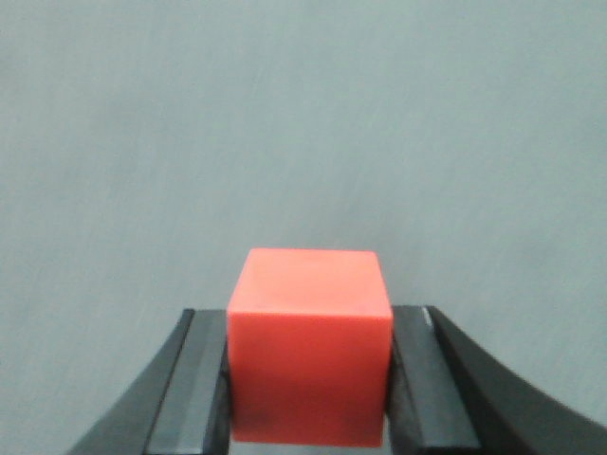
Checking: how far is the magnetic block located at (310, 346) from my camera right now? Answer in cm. Its depth is about 9.7 cm.
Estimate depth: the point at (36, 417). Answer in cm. The camera is 28.7 cm from the point at (36, 417).
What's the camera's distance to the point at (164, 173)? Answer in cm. It's about 39.7 cm away.
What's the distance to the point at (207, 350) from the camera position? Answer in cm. That's 9.5 cm.
